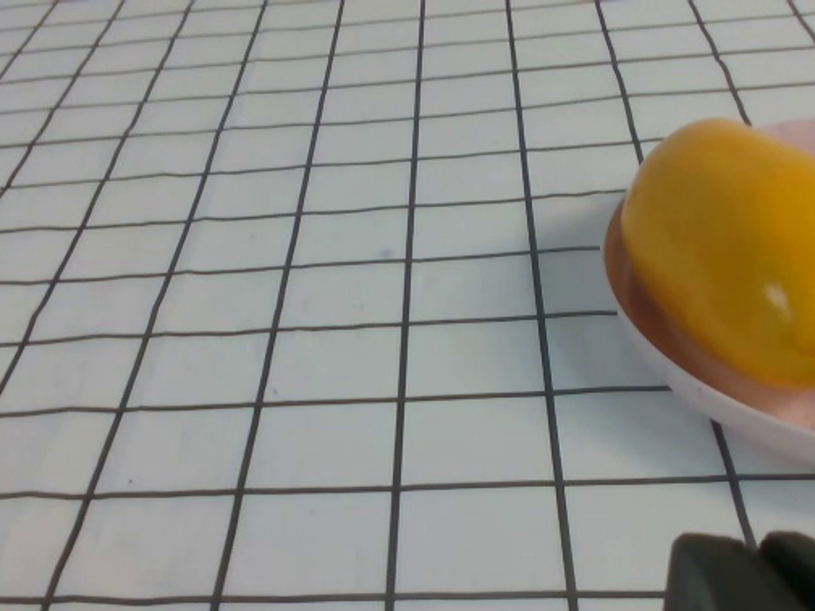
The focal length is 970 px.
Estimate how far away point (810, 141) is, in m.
0.38
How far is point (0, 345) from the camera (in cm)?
38.0
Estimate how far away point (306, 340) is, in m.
0.36
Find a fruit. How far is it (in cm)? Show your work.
Location: (759, 243)
Edge pixels: (718, 358), (808, 154)
Size in pixels = sqrt((808 - 718)^2 + (358 - 154)^2) = 223 px
True size ≈ 6.6 cm
Distance from the camera = focal length * true size / size in pixels = 970 * 6.6 / 223 = 28.7 cm
